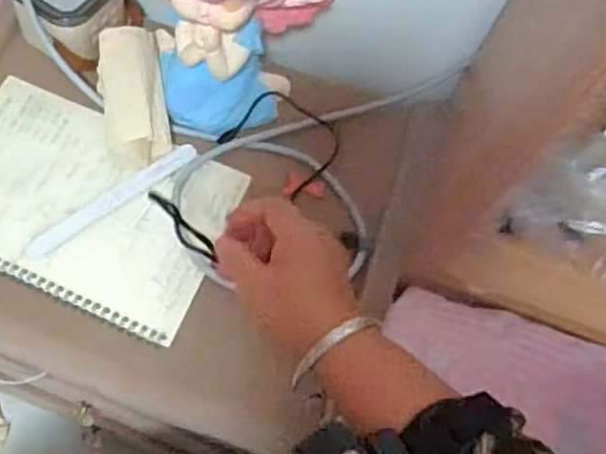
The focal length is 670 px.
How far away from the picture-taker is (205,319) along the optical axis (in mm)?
526

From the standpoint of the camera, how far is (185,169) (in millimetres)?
582

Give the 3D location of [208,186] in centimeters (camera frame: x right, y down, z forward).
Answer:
(-8.4, -3.6, 58.2)

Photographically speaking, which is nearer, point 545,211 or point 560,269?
point 545,211

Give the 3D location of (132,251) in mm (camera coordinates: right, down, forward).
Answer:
(-141, 20, 538)

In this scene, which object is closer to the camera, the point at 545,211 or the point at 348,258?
the point at 545,211

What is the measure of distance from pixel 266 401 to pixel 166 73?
300mm

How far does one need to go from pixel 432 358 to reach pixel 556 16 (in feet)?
0.831

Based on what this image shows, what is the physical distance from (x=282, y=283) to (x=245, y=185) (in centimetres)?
18.7

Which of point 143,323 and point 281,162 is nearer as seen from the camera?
point 143,323

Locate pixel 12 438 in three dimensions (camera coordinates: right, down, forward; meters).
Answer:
(-0.389, 0.285, 0.852)

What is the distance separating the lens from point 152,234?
547 millimetres

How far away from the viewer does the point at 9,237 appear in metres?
0.521

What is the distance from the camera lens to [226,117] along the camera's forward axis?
0.601 metres

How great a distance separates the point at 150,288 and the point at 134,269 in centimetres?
2.1

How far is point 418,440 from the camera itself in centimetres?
34.7

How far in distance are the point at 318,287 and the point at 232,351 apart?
0.139 meters

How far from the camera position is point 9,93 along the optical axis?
577mm

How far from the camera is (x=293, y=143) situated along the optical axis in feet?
2.004

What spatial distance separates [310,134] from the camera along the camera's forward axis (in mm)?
616

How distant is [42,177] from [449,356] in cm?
36.1
